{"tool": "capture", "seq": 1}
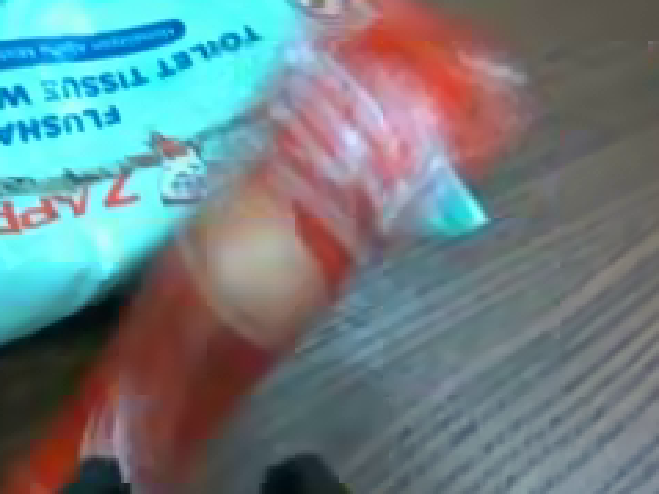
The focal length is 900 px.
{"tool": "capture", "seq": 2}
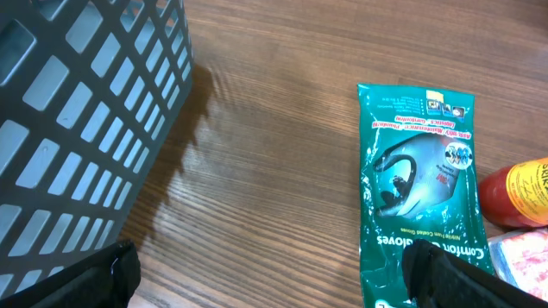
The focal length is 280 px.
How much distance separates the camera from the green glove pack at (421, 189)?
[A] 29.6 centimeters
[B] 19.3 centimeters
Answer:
[A]
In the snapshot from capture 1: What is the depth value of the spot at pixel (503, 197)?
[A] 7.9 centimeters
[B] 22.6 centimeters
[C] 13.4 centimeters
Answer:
[B]
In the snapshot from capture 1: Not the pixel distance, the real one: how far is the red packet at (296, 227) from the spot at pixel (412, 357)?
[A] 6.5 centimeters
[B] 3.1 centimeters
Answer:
[A]
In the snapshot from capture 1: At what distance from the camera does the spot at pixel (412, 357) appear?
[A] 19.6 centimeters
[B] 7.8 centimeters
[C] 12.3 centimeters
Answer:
[A]
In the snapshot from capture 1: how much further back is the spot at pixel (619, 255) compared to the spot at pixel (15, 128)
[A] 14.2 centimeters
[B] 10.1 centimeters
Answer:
[B]
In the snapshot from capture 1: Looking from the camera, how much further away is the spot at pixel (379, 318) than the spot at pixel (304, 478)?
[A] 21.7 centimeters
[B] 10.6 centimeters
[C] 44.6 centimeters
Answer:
[B]
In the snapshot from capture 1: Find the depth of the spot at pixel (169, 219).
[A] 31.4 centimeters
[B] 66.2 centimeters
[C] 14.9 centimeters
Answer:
[C]
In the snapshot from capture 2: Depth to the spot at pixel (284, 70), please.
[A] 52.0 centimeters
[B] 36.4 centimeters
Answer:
[B]
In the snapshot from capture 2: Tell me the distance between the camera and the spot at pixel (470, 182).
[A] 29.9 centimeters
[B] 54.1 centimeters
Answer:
[A]
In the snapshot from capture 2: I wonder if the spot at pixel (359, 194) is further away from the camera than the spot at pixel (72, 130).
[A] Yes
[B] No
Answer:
[A]
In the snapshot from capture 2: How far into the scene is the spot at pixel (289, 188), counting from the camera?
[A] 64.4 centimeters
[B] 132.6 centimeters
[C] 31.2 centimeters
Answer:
[C]
